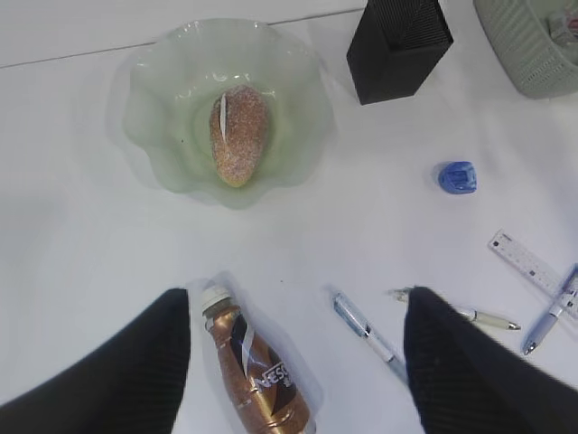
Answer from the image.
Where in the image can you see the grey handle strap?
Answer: not in view
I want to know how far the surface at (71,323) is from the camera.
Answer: 442mm
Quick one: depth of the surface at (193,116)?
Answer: 518mm
